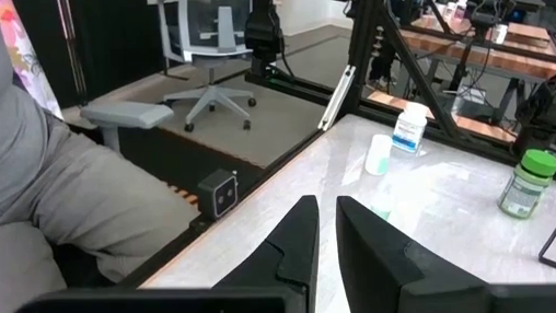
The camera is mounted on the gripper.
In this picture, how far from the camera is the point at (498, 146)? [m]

approx. 0.69 m

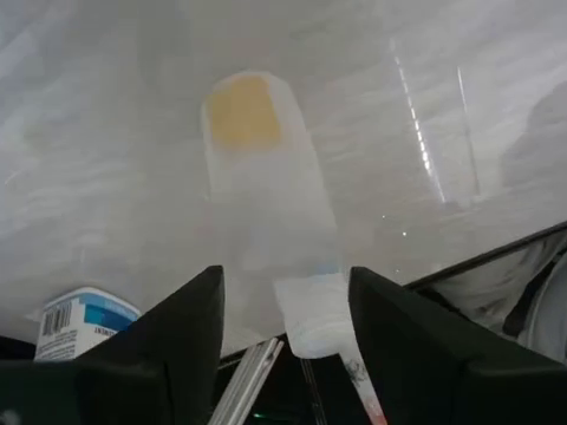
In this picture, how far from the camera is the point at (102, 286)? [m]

approx. 0.22 m

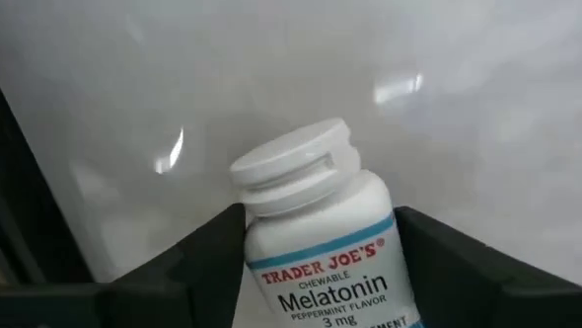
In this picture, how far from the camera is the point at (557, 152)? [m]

approx. 0.12 m

